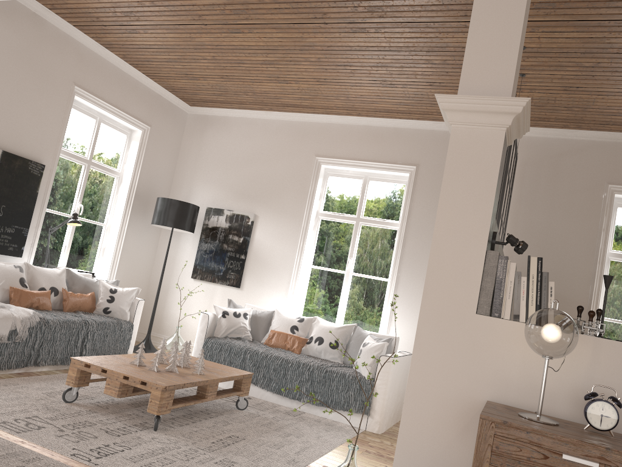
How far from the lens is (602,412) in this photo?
187 centimetres

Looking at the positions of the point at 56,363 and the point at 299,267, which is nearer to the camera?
the point at 56,363

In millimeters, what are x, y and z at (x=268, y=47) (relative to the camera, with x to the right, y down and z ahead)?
(-383, -1664, 4815)

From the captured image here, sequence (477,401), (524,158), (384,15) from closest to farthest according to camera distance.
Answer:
(477,401) < (384,15) < (524,158)

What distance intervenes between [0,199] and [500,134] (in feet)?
14.3

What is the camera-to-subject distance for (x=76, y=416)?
10.9 feet

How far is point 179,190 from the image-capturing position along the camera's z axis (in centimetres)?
698

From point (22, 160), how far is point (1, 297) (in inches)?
53.1

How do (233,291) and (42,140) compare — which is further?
(233,291)

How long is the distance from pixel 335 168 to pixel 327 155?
20cm

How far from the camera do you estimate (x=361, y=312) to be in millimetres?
6051

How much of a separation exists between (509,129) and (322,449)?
247 cm

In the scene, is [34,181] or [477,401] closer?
[477,401]

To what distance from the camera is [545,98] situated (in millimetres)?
4744

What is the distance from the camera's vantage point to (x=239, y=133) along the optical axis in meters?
6.80

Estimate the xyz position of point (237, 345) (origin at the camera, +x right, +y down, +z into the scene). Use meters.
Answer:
(-0.69, 1.05, 5.05)

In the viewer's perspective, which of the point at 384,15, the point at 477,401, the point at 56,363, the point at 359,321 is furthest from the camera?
the point at 359,321

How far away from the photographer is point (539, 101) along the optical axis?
4.82 meters

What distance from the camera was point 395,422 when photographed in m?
4.96

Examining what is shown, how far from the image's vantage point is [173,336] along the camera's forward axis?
586 centimetres

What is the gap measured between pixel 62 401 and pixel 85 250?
9.31ft

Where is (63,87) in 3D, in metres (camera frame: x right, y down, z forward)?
(-2.43, -1.43, 5.29)

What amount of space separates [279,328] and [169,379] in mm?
1954
